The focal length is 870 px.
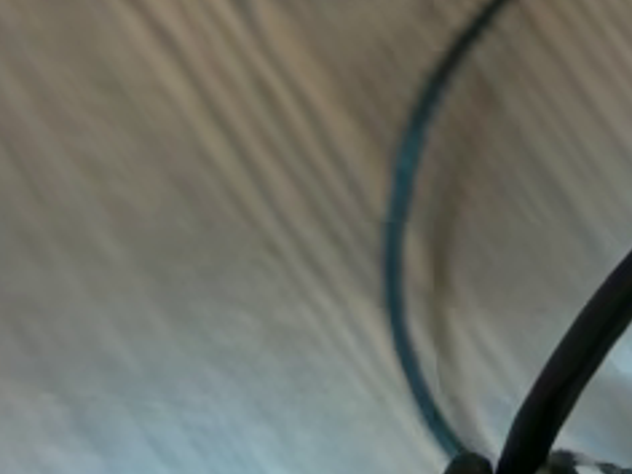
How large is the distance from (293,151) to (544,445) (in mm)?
154

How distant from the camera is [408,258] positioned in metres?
0.229

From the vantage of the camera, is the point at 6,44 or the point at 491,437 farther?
the point at 6,44

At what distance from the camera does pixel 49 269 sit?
10.09 inches

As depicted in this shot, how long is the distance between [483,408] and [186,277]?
86mm

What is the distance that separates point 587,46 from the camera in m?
0.210

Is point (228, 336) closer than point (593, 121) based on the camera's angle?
No

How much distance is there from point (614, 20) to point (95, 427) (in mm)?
176

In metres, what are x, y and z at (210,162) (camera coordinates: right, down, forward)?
(-0.026, -0.020, 0.241)

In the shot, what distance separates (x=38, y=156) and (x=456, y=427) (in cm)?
13.2

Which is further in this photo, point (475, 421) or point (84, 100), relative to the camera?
point (84, 100)

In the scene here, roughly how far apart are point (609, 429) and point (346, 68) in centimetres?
11.6

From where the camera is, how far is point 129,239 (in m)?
0.249

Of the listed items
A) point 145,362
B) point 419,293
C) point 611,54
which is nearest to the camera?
point 611,54

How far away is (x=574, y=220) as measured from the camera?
21.6 cm

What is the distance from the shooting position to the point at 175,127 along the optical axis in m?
0.242

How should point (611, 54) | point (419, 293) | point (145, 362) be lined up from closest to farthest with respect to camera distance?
point (611, 54) → point (419, 293) → point (145, 362)

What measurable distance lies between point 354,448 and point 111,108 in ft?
0.363

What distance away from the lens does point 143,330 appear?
25.1 centimetres

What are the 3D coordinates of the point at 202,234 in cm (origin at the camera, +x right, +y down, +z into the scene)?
(-2.8, -0.1, 24.3)

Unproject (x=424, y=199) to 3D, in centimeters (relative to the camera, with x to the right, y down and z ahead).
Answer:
(2.8, -1.0, 22.6)

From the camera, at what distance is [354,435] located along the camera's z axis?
23.8 cm

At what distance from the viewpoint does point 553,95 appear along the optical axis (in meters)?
0.214
